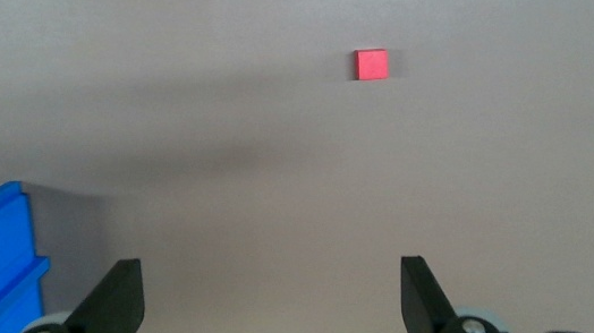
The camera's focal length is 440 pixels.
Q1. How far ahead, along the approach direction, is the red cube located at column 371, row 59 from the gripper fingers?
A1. About 16.0 inches

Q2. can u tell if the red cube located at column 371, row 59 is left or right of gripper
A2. Right

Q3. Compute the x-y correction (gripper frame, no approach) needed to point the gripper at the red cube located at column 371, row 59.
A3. Right 4.0 inches, up 2.9 inches

